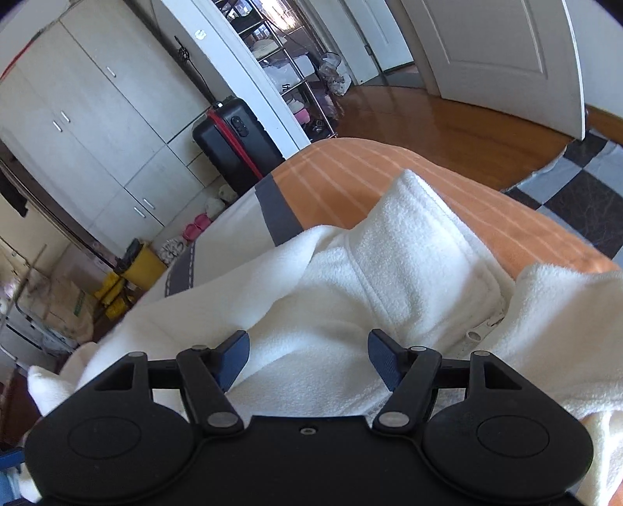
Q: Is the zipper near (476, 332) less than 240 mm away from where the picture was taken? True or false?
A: true
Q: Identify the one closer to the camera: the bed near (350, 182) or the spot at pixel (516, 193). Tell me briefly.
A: That's the bed near (350, 182).
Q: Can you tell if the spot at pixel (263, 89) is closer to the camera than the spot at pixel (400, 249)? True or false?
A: false
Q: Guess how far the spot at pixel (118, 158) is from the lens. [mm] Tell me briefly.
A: It's 1278 mm away.
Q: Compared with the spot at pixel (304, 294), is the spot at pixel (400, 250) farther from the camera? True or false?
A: false
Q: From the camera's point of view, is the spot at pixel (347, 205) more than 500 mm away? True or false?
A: false
